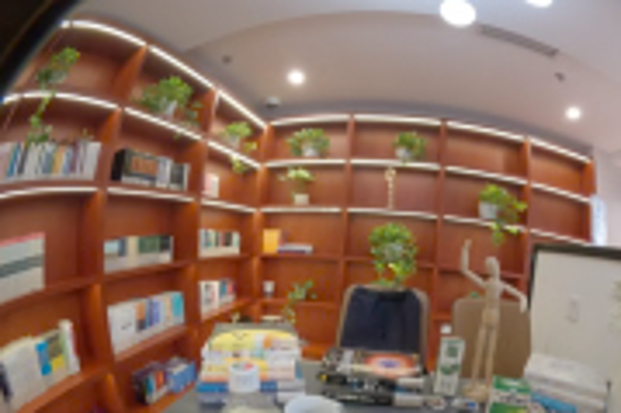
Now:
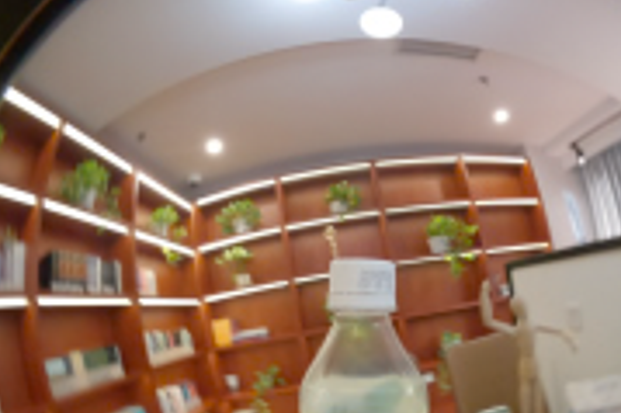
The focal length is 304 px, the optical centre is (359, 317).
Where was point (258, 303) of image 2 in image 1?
[309, 222]
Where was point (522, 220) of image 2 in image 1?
[573, 213]
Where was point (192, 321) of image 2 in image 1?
[245, 226]
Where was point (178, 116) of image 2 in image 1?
[265, 47]
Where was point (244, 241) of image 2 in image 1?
[309, 164]
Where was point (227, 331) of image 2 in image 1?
[275, 241]
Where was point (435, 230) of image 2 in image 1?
[487, 197]
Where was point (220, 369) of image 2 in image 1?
[260, 274]
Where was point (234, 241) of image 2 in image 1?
[299, 162]
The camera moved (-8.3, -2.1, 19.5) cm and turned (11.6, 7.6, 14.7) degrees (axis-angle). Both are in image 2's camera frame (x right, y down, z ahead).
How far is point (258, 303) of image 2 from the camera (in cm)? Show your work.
In image 1: (309, 222)
Lens distortion: small
Without the rotation = (309, 222) rotated by (-11.6, -7.6, -14.7) degrees = (254, 304)
Shift in x = 254 - 258 = -4 px, too small to triangulate
Depth ≈ 256.3 cm
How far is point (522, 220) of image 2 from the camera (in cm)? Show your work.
In image 1: (573, 213)
Lens distortion: too large to triangulate
Depth ≈ 253.6 cm
